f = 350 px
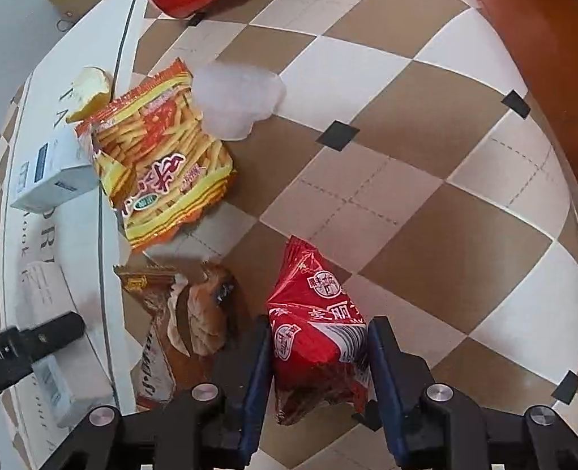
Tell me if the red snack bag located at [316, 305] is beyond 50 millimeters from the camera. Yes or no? Yes.
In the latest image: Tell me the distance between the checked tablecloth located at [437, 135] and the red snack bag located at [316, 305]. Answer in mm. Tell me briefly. It's about 82 millimeters.
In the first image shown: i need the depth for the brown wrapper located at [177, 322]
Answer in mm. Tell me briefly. The depth is 141 millimeters.
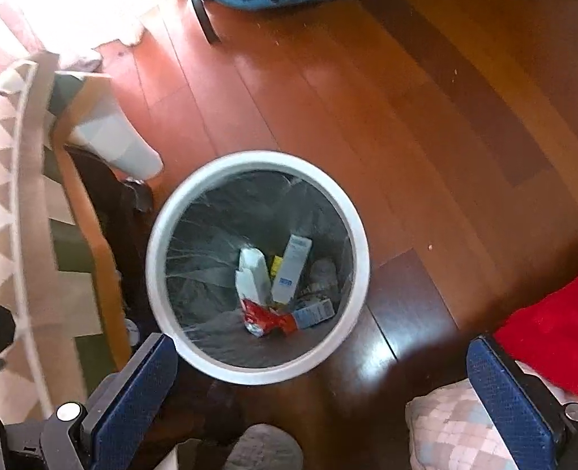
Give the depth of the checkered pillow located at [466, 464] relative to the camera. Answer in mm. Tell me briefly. 201 millimeters, roughly.
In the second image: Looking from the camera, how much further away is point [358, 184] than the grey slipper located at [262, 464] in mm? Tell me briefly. Point [358, 184] is farther by 152 millimeters.
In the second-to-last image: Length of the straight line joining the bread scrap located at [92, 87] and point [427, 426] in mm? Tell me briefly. approx 295 millimeters
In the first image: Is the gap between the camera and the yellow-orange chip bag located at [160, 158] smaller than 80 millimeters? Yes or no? No.
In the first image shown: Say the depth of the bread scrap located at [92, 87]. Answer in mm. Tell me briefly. About 228 millimeters from the camera.
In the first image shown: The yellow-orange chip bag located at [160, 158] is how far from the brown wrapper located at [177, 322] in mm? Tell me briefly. Around 86 millimeters, point to point.
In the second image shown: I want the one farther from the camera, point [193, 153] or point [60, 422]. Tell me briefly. Point [193, 153], by depth.
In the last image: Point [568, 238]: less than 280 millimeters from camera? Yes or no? No.
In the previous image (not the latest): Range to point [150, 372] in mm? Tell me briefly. Approximately 154 millimeters.
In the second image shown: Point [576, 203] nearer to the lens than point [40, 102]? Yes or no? No.
